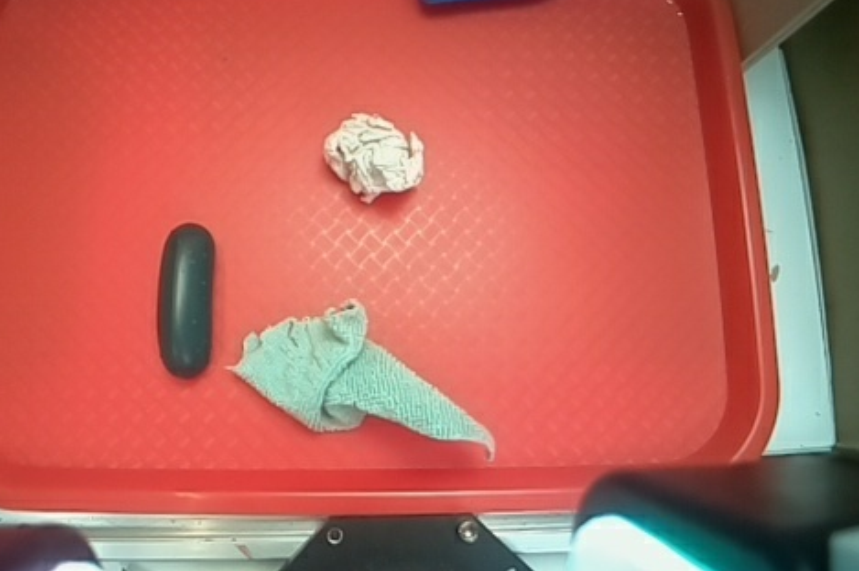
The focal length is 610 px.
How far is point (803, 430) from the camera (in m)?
0.304
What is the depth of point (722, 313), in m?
0.298
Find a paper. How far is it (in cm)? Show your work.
Pixel: (374, 156)
Edge pixels: (342, 122), (410, 189)
Apparent size = √((410 - 342)² + (189 - 122)²) = 95 px
True size ≈ 4.7 cm
Depth = focal length · true size / apparent size = 610 · 4.7 / 95 = 30.2 cm
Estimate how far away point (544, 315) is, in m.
0.296
